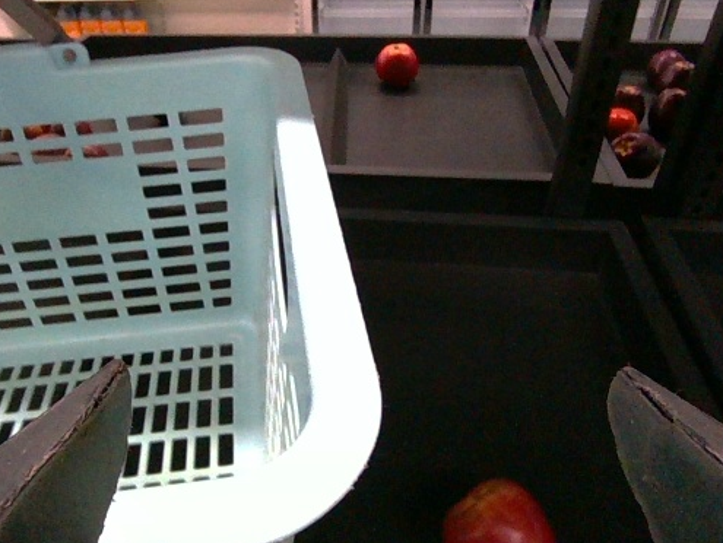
Query: Tell me the distance from the viewpoint to the spot at (94,349).
Result: Approximately 39.5 cm.
Query: Tell me the distance from the viewpoint to the spot at (317,460).
Result: Approximately 14.2 cm.
Query: Tell me the distance from the viewpoint to the spot at (335,489).
Result: Approximately 13.7 cm.
Query: Tell me the distance from the viewpoint to the spot at (178,279).
Result: Approximately 38.8 cm.
Query: Tell me the distance from the viewpoint to the spot at (151,110).
Result: Approximately 32.3 cm.
